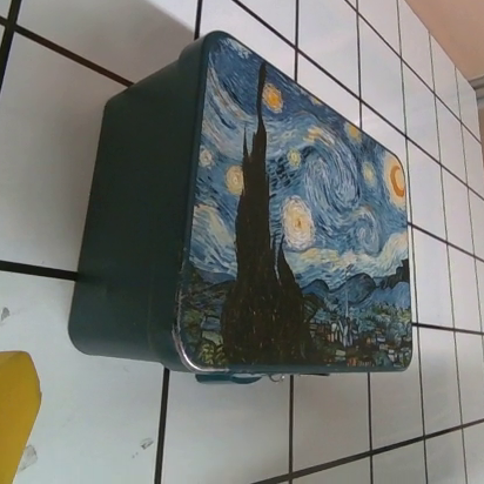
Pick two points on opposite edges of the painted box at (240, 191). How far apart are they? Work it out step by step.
Actual size ≈ 12.7 cm
Opposite edges: (240, 44), (240, 372)
Size in the image = 372 - 44 = 328 px
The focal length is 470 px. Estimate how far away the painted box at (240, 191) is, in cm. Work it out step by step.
Depth = focal length * actual size / size in the image = 470 * 12.7 / 328 = 18.2 cm
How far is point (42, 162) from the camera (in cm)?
19.6
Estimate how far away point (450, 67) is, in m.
0.686
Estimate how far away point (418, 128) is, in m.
0.543
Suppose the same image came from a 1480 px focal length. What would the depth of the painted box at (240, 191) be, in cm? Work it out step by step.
Depth = focal length * actual size / size in the image = 1480 * 12.7 / 328 = 57.3 cm
